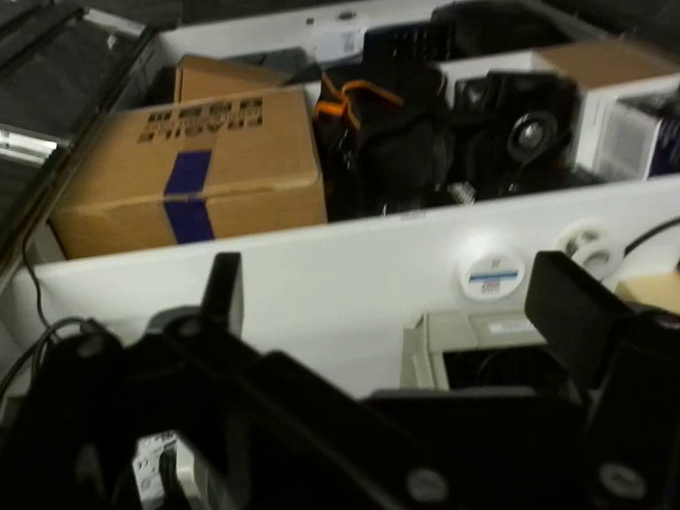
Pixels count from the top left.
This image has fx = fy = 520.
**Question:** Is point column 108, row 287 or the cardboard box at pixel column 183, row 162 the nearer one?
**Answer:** point column 108, row 287

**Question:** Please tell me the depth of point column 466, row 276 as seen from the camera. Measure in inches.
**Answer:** 26.0 inches

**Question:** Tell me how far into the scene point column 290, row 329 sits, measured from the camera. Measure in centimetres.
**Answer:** 68.3 centimetres

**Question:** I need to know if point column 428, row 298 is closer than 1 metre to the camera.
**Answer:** yes

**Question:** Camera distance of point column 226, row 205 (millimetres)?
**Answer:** 690 millimetres

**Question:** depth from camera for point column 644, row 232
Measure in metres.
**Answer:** 0.680 metres

